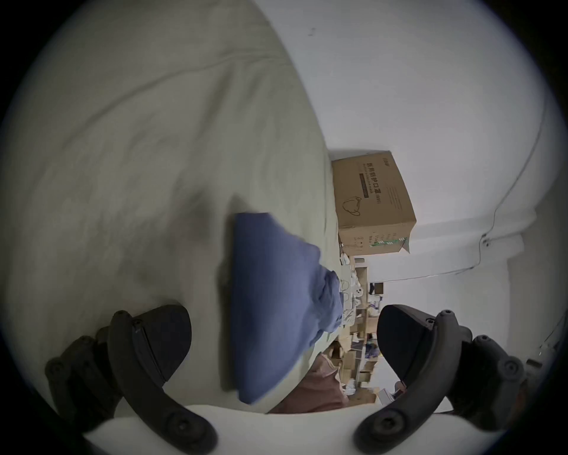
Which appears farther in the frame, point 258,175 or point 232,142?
point 258,175

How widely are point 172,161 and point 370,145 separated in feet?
4.343

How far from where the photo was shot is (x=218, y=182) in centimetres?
12.1

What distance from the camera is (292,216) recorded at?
0.259 meters

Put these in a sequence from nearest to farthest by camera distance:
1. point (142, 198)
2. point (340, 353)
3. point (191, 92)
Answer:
1. point (142, 198)
2. point (191, 92)
3. point (340, 353)

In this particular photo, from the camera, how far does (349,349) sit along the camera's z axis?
4.423 ft

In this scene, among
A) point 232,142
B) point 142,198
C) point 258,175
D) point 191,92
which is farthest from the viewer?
point 258,175

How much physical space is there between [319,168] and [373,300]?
269.7 centimetres

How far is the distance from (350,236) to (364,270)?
3.340 feet

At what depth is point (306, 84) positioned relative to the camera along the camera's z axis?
712mm

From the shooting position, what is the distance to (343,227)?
0.965m

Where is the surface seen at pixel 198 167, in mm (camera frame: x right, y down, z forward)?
(-60, -43, 103)

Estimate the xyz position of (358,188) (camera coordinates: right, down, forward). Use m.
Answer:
(0.495, -0.268, 1.039)

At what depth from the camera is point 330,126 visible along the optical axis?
0.963 m

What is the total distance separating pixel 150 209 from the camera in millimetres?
70

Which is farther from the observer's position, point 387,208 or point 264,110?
point 387,208

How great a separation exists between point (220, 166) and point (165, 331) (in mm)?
118

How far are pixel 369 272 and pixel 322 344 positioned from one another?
2.927 metres

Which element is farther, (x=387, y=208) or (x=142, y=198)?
(x=387, y=208)

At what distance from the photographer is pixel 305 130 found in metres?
0.444

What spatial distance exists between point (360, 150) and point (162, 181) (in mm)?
1337

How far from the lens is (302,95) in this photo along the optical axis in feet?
1.827

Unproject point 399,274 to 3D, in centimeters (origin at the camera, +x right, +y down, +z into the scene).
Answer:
(218.5, 88.2, 264.3)
